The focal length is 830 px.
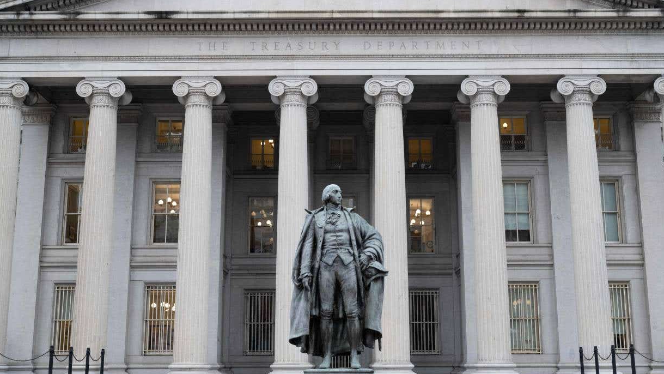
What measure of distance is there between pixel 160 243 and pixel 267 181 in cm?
600

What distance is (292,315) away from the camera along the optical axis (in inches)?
524

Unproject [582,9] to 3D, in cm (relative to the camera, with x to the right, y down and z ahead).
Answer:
(889, -631, 2932)

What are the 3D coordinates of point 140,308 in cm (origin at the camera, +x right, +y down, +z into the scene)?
(-738, 470, 3200)

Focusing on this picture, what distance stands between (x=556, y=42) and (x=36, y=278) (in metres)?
21.4

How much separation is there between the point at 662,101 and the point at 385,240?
445 inches

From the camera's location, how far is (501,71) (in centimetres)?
2943

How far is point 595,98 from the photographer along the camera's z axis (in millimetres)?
29661

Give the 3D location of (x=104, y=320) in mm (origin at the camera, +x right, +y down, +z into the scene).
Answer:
(-7761, 4551, 28349)

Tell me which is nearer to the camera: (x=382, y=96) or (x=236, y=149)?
(x=382, y=96)

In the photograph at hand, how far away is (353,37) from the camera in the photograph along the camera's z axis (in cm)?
2982

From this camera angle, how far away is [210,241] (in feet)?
105

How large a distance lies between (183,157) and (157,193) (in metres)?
4.77

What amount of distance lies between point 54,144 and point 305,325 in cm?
2334

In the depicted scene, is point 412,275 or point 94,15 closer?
point 94,15

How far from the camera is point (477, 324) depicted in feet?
94.6

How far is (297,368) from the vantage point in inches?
1069

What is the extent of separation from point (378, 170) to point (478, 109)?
4.18m

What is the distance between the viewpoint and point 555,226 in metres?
32.4

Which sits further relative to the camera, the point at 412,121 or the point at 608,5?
the point at 412,121

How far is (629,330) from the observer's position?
104 ft
